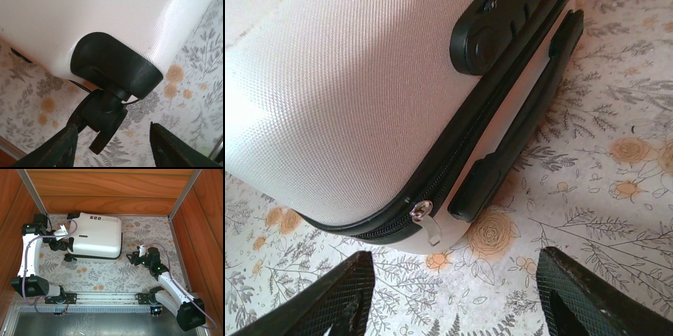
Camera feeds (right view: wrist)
Measured sideways from the fingers, the position of the long black side handle near 519,126 is 53 mm right.
Measured sideways from the fingers, the position of the rounded black fitting near 488,34 is 18 mm right.
The rounded black fitting near 488,34 is at a depth of 143 mm.
The long black side handle near 519,126 appears at a camera distance of 220 mm.
The end-effector-frame vertical offset from the gripper line to the rounded black fitting near 488,34 comes out to 71 mm up.
